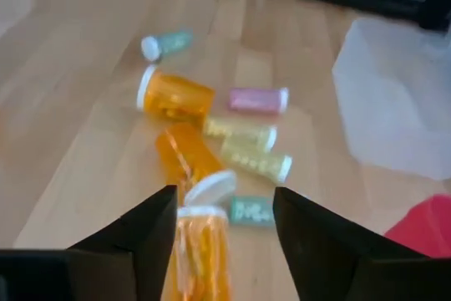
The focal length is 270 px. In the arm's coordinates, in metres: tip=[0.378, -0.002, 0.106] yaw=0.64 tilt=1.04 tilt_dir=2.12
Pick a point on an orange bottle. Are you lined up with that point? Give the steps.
Orange bottle: pixel (199, 250)
Where the gripper would land if lowered straight down: (199, 258)
Offset right in the picture ≈ 0.000 m
Offset up in the picture ≈ 0.005 m
Picture right, in the arm's axes = (cos(yaw), sin(yaw)) = (cos(0.64), sin(0.64)) = (0.802, 0.597)
Picture up, in the arm's axes = (-sin(yaw), cos(yaw)) = (-0.597, 0.802)
Move = offset right * picture right + offset up * picture up = 0.000 * (0.802, 0.597) + 0.005 * (-0.597, 0.802) = (-0.003, 0.004) m
Goal = tip + move = (0.378, -0.002) + (-0.003, 0.004) = (0.375, 0.002) m
Distance to move = sqrt((-0.003)^2 + 0.004^2) = 0.005 m
Lined up (within 0.02 m)? 0.005 < 0.02, so yes
